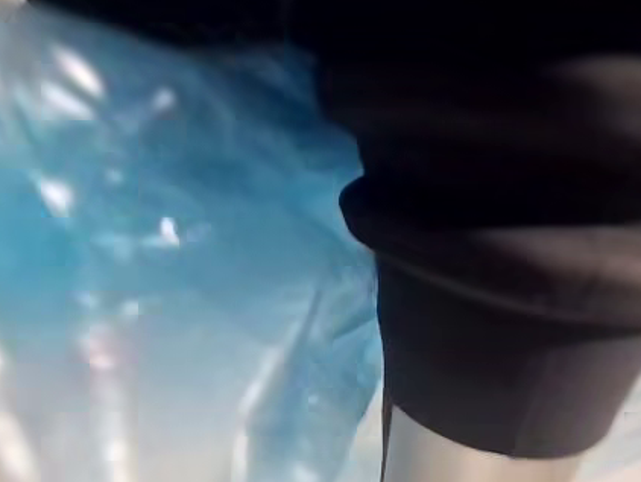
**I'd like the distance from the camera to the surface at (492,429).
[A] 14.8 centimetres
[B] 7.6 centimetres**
B

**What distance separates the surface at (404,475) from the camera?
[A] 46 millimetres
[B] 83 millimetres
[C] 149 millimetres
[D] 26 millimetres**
B

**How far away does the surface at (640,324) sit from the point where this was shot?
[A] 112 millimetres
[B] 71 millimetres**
B

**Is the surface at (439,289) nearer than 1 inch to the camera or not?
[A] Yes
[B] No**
B

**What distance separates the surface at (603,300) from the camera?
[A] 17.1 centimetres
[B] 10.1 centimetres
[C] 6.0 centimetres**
C

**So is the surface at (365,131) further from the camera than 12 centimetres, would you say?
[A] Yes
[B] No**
B

